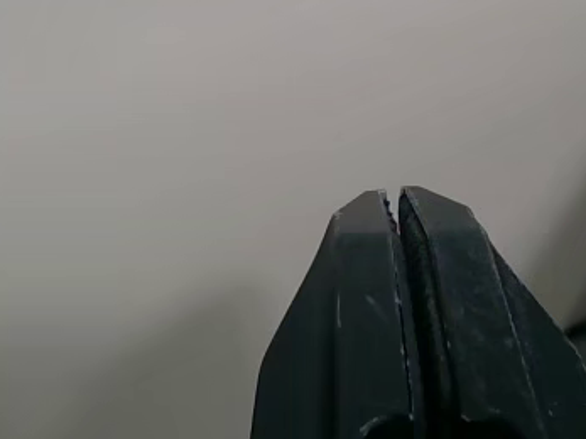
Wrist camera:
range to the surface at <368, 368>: 6 centimetres
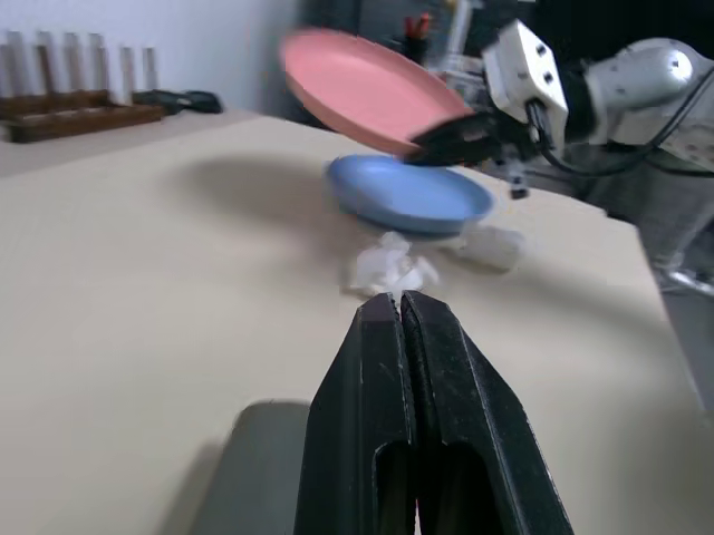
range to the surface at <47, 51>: 61 centimetres
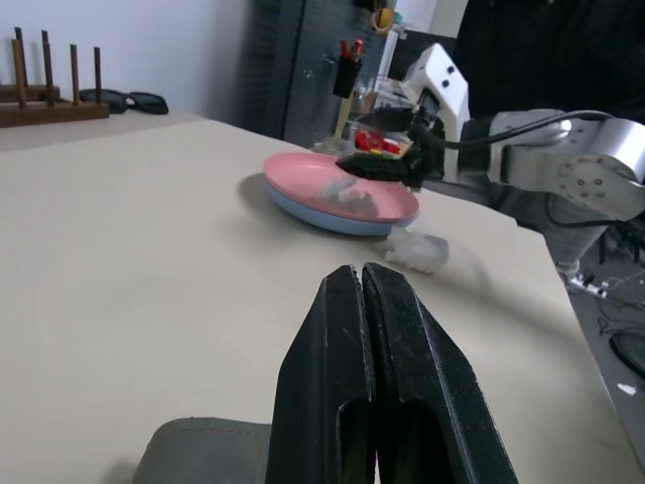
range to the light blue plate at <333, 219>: 39 centimetres
